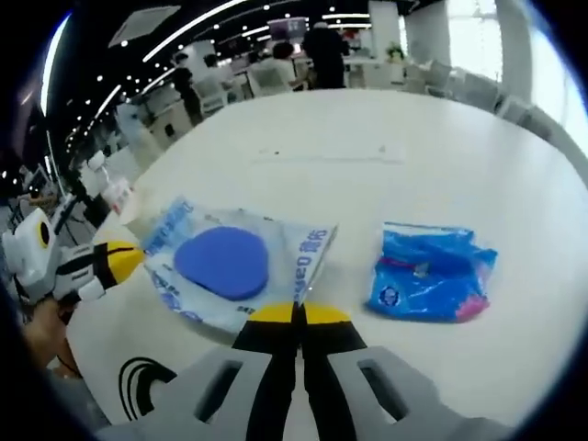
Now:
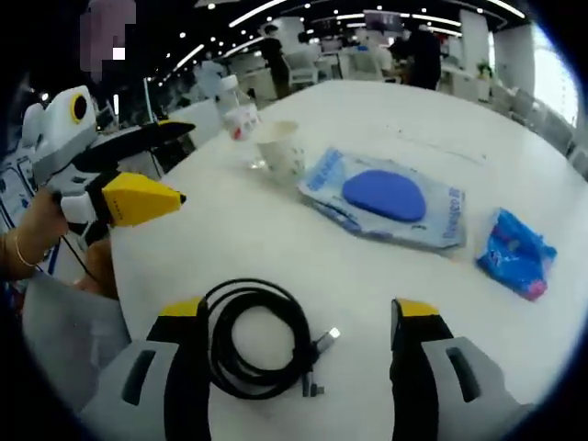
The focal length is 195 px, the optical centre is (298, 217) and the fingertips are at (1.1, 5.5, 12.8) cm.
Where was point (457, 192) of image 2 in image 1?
[321, 236]
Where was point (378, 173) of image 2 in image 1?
[221, 231]
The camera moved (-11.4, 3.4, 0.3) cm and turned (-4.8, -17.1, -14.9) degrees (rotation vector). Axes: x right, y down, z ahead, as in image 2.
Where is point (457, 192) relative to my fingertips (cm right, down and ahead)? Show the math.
In image 1: (321, 236)
Lens distortion: too large to triangulate
Depth ≈ 18.4 cm
Right of the camera ≈ 20.3 cm
Down from the camera ≈ -3.1 cm
Offset = (right, down, depth) - fingertips = (20.3, -3.1, 18.4) - (1.1, 5.5, 12.8) = (19.2, -8.6, 5.6) cm
Between the fingers? no
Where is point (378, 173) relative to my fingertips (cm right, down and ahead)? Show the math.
In image 1: (221, 231)
Lens distortion: too large to triangulate
Depth ≈ 24.5 cm
Right of the camera ≈ 10.9 cm
Down from the camera ≈ -6.0 cm
Offset = (right, down, depth) - fingertips = (10.9, -6.0, 24.5) - (1.1, 5.5, 12.8) = (9.8, -11.5, 11.7) cm
Between the fingers? no
